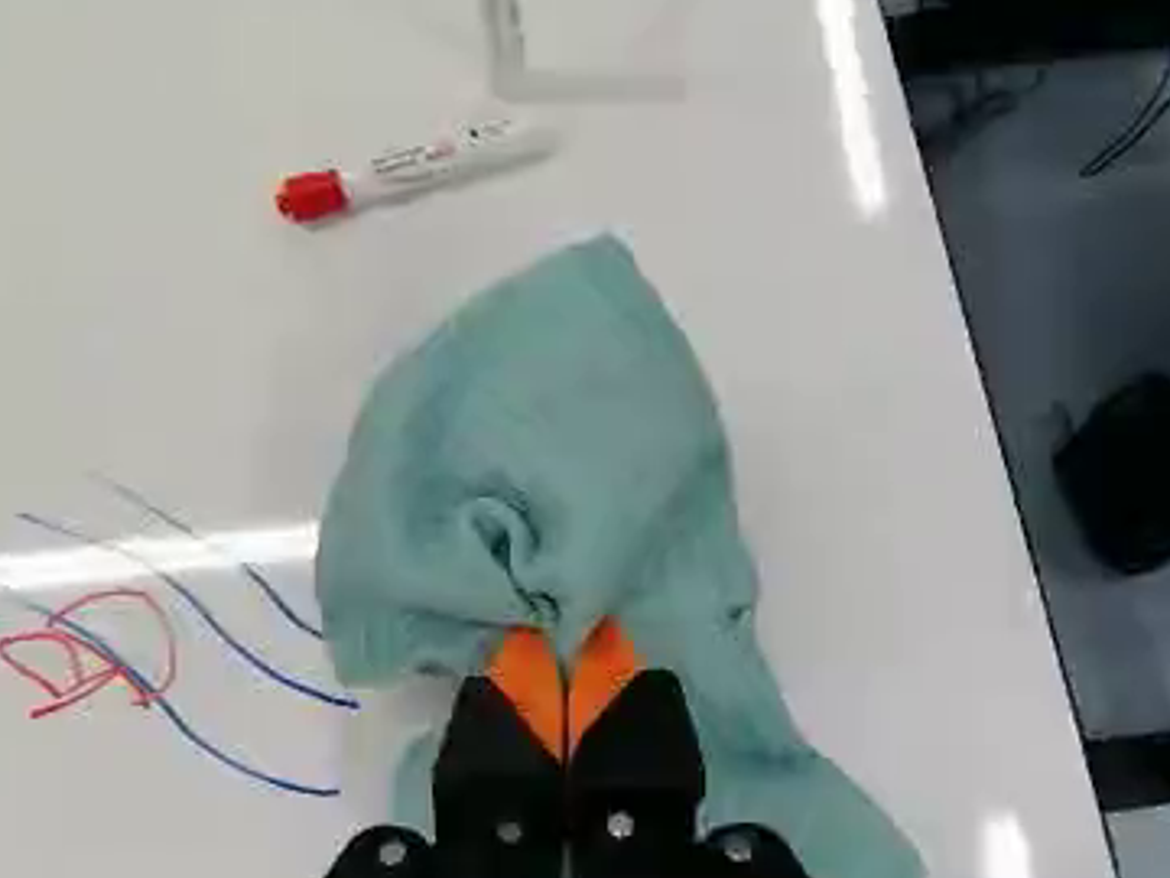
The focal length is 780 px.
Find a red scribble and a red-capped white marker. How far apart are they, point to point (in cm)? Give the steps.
Red scribble: pixel (92, 671), depth ≈ 31.8 cm
Red-capped white marker: pixel (489, 144), depth ≈ 34.2 cm
Difference across the image ≈ 27.8 cm
Depth difference = 34.2 - 31.8 = 2.4 cm
Total distance = √(difference across the image² + depth difference²) = √(27.8² + 2.4²) = 27.9 cm
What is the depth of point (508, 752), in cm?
13.4
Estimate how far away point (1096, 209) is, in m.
1.226
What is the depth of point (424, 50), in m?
0.368
